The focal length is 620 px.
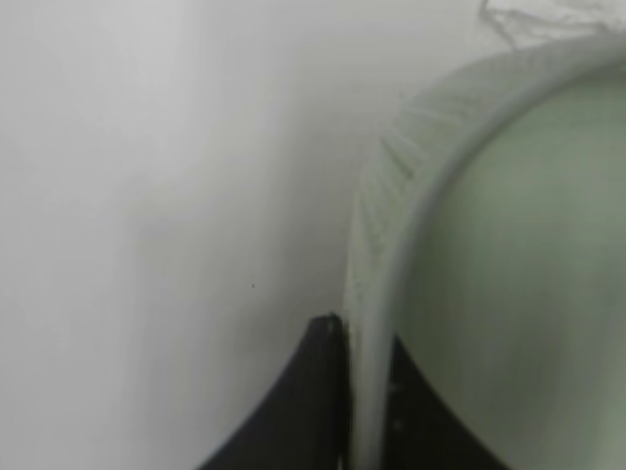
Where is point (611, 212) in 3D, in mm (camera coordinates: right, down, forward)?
(77, -6, 160)

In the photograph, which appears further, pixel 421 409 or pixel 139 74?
pixel 139 74

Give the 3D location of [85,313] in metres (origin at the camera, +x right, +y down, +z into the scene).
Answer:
(-0.074, 0.026, 0.212)

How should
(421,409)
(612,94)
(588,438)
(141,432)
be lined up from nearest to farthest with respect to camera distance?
(421,409)
(612,94)
(588,438)
(141,432)

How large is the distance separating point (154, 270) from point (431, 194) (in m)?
0.101

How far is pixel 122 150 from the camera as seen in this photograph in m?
0.197

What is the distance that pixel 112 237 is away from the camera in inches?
8.07

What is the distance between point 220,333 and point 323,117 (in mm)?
82

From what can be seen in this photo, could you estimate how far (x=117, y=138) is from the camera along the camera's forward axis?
0.195m

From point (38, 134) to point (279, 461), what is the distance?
15.2cm

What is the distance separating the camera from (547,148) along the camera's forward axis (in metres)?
0.154

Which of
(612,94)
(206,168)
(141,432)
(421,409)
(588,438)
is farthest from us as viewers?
(141,432)

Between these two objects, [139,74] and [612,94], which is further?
[139,74]

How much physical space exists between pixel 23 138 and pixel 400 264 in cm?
12.0

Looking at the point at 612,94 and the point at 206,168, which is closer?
the point at 612,94

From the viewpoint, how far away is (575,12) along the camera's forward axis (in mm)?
189

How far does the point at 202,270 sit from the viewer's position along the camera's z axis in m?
0.212

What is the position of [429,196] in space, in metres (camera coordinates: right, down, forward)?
(0.029, -0.009, 0.154)

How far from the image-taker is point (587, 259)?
163mm

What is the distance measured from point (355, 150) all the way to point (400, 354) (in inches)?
4.46

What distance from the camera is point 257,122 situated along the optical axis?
0.652 ft

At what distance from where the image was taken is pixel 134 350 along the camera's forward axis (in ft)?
0.715

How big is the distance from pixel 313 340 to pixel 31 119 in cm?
13.0
